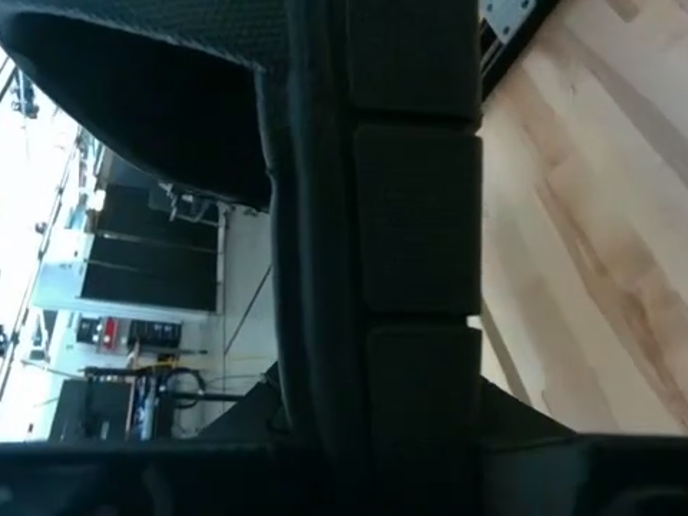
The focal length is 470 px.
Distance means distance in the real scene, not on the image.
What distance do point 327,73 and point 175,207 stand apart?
5638 millimetres

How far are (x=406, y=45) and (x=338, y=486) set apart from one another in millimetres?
61

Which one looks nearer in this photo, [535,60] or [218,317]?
[535,60]

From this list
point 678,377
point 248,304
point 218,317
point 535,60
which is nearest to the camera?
point 678,377

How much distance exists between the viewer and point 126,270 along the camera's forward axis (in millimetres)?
5186

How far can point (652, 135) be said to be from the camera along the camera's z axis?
37.4 cm

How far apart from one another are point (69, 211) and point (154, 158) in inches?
219.07

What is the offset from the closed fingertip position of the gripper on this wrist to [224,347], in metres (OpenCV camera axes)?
(-1.337, 0.973, 4.963)

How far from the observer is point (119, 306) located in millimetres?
5113

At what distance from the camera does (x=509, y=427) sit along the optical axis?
6.2cm

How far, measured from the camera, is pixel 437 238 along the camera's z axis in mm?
65

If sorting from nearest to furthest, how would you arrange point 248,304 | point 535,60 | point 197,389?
point 535,60
point 197,389
point 248,304

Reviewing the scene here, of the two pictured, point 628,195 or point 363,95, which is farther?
point 628,195

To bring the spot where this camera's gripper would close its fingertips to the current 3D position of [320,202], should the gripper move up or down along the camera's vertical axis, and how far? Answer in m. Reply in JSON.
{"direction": "up", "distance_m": 0.028}

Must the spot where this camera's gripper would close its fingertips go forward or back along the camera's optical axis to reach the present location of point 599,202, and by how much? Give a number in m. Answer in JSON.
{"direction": "forward", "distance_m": 0.296}

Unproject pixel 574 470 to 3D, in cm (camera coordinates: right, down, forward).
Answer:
(2.0, 1.8, 4.1)

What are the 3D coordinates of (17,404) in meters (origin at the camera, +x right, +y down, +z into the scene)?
(-3.139, 1.414, 4.233)

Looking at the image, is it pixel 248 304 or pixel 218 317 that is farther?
pixel 218 317

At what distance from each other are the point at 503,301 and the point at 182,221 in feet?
18.158

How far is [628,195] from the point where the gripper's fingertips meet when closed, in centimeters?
36.1

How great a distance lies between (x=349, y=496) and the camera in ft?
0.204

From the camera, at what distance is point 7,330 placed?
430.6 centimetres

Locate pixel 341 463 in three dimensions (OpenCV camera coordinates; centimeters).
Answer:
(0.0, 2.7, 6.2)

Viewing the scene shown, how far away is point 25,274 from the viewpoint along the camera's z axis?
4.461 meters

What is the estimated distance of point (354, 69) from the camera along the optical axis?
0.063 meters

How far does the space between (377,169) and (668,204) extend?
0.375 meters
